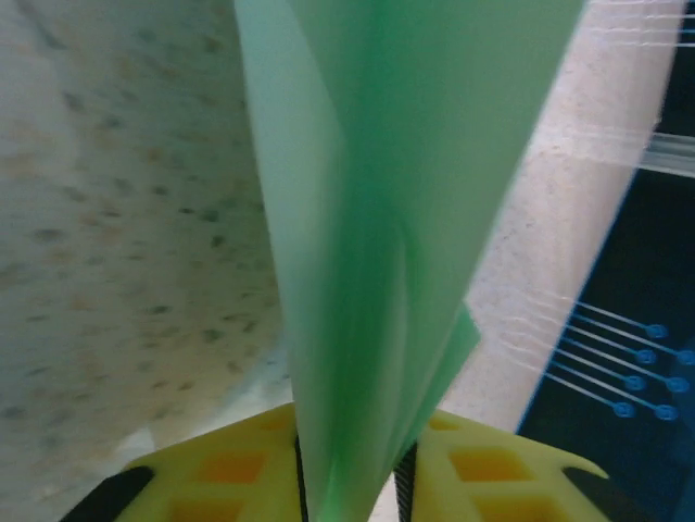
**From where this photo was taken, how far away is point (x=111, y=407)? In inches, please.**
About 3.0 in

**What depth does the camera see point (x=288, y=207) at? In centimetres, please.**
About 9.0 cm

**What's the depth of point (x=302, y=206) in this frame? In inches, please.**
About 3.6 in

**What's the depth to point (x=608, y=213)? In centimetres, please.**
About 49.9 cm

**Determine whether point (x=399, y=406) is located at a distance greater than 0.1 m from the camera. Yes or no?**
No

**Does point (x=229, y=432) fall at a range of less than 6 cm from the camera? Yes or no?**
No

